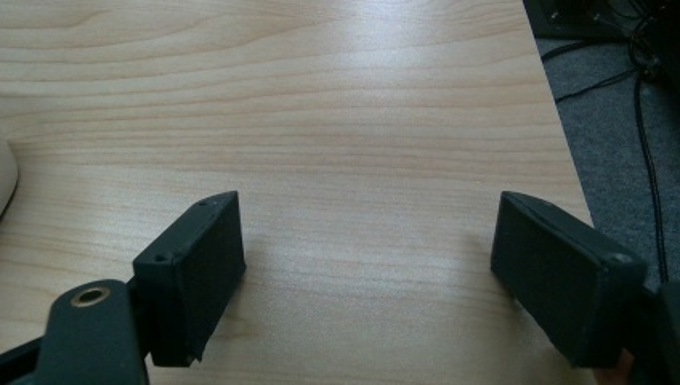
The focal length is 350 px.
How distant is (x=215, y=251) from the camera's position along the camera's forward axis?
0.241ft

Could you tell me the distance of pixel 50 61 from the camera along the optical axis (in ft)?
0.48

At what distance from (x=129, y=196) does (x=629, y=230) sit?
1063 millimetres

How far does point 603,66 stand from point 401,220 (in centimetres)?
135.7

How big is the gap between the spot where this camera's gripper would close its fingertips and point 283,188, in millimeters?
29

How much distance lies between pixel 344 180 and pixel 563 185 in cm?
7.4

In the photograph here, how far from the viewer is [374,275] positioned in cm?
10.2

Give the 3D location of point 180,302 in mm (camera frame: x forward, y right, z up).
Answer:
(62, -28, -20)

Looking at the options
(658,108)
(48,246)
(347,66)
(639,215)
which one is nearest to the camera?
(48,246)

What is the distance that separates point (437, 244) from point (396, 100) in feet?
0.20

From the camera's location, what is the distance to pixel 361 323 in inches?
3.74

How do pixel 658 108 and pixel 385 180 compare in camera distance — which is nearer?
pixel 385 180

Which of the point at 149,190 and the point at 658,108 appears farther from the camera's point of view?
the point at 658,108

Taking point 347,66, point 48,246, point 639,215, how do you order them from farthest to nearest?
point 639,215 → point 347,66 → point 48,246

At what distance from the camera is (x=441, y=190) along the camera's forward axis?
0.12 meters

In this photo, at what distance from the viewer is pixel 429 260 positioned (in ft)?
0.34

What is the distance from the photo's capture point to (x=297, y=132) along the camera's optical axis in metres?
0.13

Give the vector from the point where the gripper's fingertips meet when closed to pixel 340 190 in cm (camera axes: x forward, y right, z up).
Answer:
(0.3, -0.8, 0.7)

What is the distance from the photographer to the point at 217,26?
6.21 inches

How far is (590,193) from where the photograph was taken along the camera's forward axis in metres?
0.89

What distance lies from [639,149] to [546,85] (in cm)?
110.0

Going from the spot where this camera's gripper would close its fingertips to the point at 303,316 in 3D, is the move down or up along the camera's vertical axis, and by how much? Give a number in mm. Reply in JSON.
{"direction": "down", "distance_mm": 28}

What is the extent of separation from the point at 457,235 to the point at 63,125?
0.15 meters

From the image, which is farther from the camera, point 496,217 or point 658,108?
point 658,108

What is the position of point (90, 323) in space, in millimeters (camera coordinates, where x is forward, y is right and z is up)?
(54, -39, -20)

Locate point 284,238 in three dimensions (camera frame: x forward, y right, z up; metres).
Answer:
(0.107, -0.017, -0.014)

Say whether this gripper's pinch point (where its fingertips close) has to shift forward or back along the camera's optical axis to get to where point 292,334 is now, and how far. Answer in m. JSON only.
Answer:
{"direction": "back", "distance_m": 0.019}
